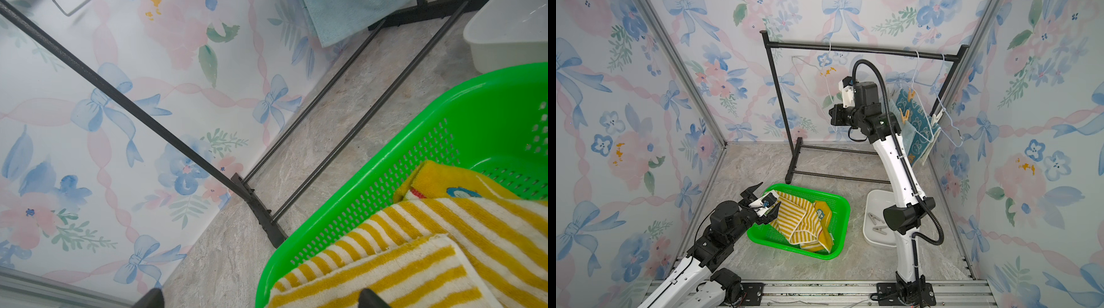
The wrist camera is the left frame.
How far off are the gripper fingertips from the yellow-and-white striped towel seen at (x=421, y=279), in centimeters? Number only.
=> 14.3
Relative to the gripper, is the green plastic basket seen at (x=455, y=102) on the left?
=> no
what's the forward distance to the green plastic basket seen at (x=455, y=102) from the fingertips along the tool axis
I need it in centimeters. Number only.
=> 17.9
